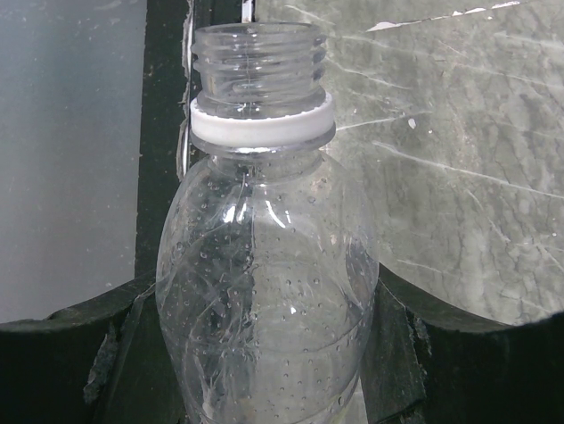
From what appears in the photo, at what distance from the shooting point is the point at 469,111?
0.256 m

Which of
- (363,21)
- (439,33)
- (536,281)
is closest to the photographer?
(536,281)

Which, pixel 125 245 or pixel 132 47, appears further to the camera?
pixel 132 47

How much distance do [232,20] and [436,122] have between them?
21.1 cm

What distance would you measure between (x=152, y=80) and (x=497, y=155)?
0.315m

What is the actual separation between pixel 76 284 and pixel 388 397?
35.4cm

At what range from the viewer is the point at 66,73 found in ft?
1.282

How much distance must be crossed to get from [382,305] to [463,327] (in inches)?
1.22

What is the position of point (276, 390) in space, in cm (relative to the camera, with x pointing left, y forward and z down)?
(0.1, 7.7, 3.9)

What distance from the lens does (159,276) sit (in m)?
0.104

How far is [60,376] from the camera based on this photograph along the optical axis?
5.9 cm

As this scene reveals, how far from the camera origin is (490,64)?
0.254 meters

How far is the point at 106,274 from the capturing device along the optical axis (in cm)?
34.1

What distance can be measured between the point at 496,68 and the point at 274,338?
0.274 metres

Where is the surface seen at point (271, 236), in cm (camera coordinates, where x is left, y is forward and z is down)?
(0.2, 7.3, 0.5)

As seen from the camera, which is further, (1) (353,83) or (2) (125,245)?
(2) (125,245)

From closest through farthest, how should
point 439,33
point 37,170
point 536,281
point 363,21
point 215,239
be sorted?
point 215,239, point 536,281, point 439,33, point 363,21, point 37,170

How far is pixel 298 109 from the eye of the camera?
0.065 metres

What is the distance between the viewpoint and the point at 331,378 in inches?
3.17

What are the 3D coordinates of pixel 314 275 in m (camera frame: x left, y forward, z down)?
(-0.007, 0.076, 0.014)

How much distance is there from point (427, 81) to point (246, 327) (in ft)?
0.853

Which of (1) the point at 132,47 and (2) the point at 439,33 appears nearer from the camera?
(2) the point at 439,33

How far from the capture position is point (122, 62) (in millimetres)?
365
